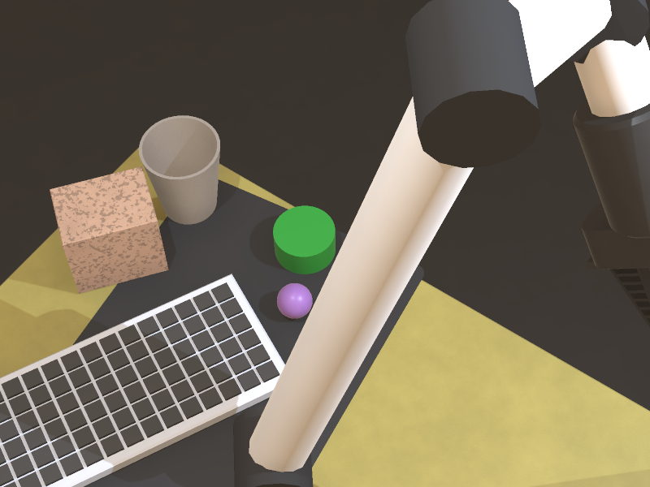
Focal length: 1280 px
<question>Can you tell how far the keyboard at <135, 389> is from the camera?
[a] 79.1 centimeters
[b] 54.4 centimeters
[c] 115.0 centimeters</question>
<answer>c</answer>
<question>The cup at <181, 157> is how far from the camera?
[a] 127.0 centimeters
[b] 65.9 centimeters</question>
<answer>a</answer>
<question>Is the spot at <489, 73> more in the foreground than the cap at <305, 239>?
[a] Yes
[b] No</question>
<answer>a</answer>
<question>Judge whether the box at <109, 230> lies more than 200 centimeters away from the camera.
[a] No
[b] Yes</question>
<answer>a</answer>
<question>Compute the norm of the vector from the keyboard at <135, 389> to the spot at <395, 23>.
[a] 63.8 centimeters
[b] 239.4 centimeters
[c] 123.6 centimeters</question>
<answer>c</answer>
